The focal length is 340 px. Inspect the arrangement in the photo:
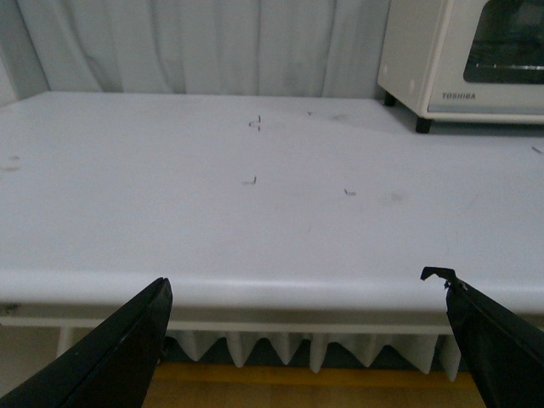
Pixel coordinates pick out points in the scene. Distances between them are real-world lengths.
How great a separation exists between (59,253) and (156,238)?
77 millimetres

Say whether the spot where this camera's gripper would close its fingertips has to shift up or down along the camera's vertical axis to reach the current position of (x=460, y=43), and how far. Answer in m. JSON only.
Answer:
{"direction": "up", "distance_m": 0.227}

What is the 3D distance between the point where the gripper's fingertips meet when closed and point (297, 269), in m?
0.166

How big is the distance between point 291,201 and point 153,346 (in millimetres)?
269

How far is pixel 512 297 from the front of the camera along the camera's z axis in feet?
0.810

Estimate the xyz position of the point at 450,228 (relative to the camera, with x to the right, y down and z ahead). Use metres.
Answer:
(0.166, 0.018, 0.314)

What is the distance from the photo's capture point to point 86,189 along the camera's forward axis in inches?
14.52

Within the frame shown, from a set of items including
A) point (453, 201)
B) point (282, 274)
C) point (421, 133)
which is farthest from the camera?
point (421, 133)

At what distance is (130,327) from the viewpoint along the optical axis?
7.8cm

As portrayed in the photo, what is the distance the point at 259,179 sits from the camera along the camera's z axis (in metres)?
0.391

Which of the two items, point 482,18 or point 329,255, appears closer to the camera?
point 329,255

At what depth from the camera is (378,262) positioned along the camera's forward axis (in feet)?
0.898

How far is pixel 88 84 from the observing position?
0.644m

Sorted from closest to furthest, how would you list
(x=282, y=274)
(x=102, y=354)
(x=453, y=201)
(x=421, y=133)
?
(x=102, y=354) < (x=282, y=274) < (x=453, y=201) < (x=421, y=133)

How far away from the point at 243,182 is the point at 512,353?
0.330m

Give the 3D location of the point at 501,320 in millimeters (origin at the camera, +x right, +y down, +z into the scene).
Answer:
(54, 26, 79)

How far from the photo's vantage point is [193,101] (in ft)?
2.081

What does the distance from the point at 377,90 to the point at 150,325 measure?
65.0cm

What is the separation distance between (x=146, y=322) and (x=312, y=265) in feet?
0.646

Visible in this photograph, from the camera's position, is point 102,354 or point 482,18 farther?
point 482,18

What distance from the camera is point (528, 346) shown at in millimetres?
71

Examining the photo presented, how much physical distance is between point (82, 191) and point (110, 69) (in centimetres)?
36.6

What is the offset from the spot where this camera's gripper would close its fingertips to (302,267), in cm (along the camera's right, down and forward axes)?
(1.5, 2.5, 16.6)

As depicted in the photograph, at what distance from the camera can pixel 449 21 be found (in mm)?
397

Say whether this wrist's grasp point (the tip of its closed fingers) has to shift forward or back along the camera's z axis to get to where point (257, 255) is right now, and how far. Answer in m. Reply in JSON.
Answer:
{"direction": "forward", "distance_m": 0.177}

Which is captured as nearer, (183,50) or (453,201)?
(453,201)

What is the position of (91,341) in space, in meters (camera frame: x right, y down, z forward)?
(-0.039, 0.029, 0.073)
